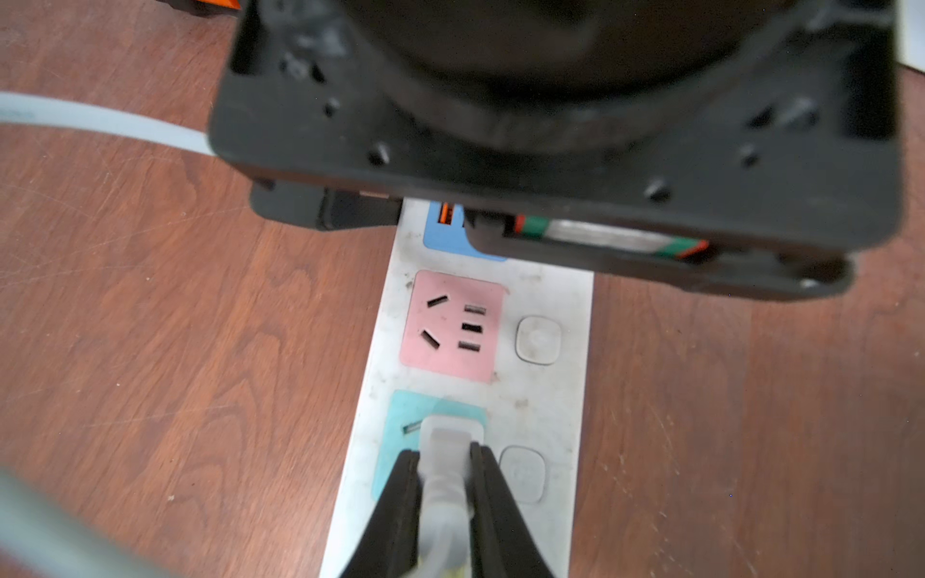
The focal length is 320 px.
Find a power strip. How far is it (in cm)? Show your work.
Position in the image: (525, 398)
Opposite edges: (361, 387), (580, 433)
Size in the image = sqrt((580 - 361)^2 + (433 - 387)^2) = 224 px
Physical size: about 7.8 cm
Depth = focal length * physical size / size in the image = 320 * 7.8 / 224 = 11.1 cm
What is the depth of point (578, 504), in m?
0.13
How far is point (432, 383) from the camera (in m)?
0.12
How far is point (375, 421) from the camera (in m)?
0.11
